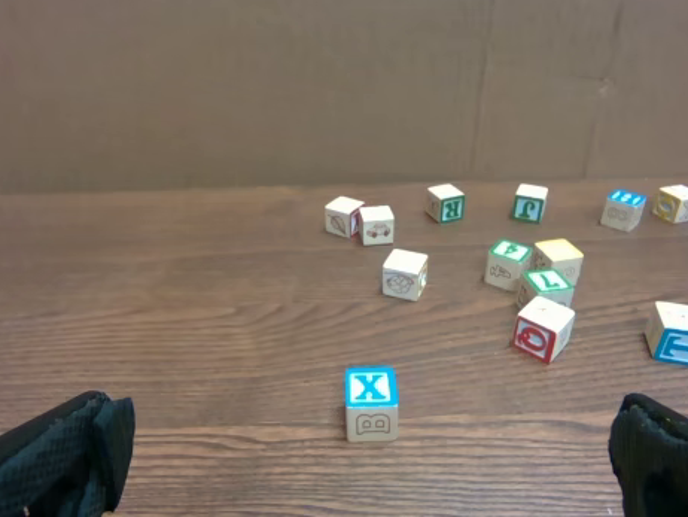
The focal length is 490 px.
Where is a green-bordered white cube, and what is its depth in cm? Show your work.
Location: (508, 255)
Endpoints: (500, 286), (514, 242)
Apparent size = √((514 - 500)² + (286 - 242)²) = 46 px
Real size ≈ 3.9 cm
Depth = focal length × real size / apparent size = 490 × 3.9 / 46 = 41.5 cm
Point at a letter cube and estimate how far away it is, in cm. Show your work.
Location: (370, 382)
Endpoints: (372, 367), (372, 440)
Apparent size = 440 - 367 = 73 px
Real size ≈ 4.1 cm
Depth = focal length × real size / apparent size = 490 × 4.1 / 73 = 27.5 cm
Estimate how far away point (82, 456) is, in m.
0.08
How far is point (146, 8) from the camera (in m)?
0.52
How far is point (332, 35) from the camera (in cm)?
53.4
